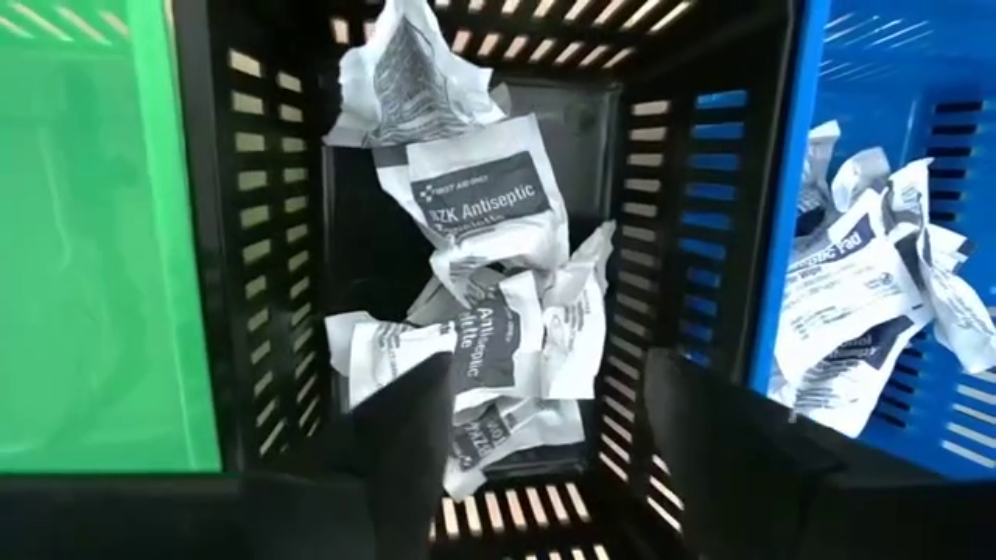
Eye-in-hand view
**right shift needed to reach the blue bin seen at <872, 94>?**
yes

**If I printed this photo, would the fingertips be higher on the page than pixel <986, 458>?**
Yes.

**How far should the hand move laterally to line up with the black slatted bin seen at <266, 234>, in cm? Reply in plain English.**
Lining my fingers up with the black slatted bin seen at <266, 234> takes a sideways move of 5.9 centimetres left.

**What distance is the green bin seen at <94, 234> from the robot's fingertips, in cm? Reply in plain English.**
Measured at the fingertips, my distance to the green bin seen at <94, 234> is 11.7 centimetres.

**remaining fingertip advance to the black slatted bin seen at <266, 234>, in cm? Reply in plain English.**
The remaining forward travel before the fingers are even with the black slatted bin seen at <266, 234> is 0.5 centimetres.

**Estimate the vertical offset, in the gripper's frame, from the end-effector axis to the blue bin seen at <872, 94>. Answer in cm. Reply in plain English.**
The TCP, moving up or down in the gripper's own frame to center on the blue bin seen at <872, 94>, needs to go 5.6 centimetres up.

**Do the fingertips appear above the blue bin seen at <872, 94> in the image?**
No.

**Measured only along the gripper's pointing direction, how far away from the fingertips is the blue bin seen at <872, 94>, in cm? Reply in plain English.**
Projected onto the approach axis, the distance from the fingertips to the blue bin seen at <872, 94> comes to 7.8 centimetres.

